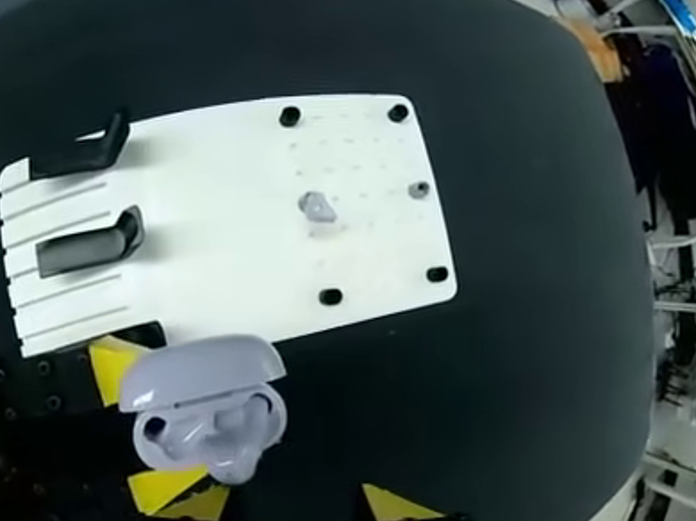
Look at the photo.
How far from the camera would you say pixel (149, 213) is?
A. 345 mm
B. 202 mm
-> B
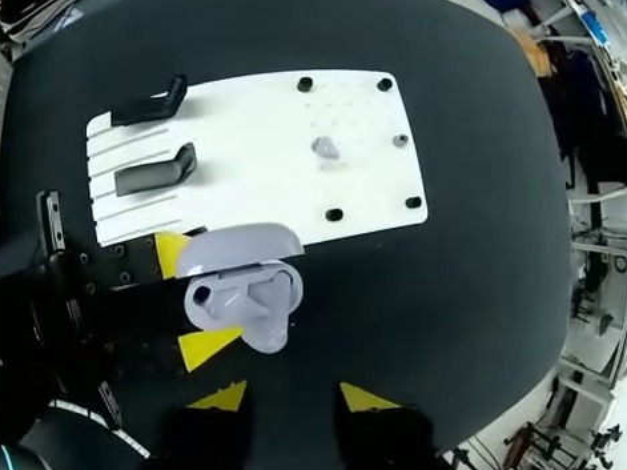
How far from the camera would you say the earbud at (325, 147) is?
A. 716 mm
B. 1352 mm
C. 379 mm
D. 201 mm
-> D
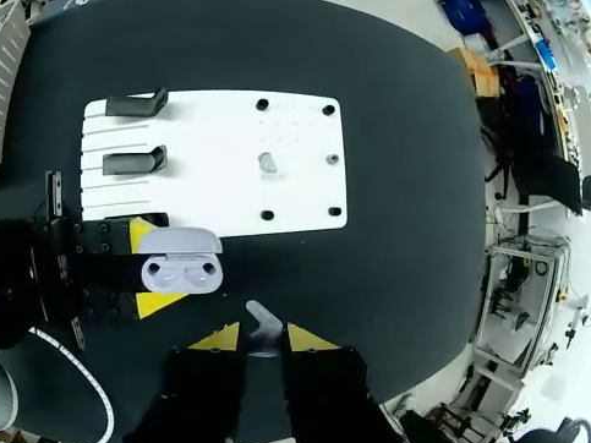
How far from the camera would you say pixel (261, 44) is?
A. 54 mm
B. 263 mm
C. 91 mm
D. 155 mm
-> B
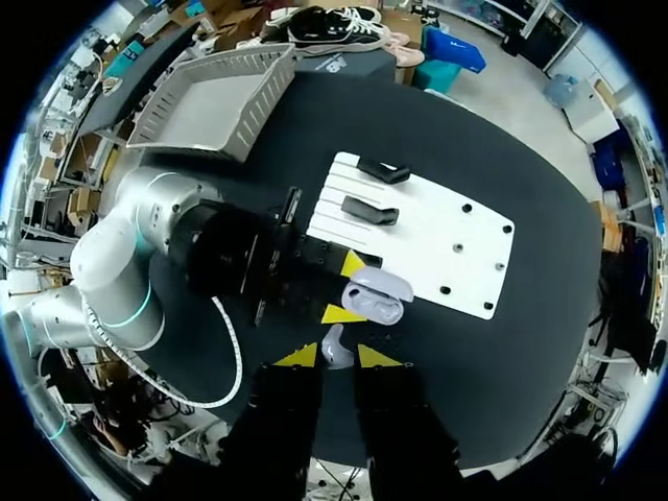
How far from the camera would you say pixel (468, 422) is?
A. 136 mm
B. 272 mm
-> B
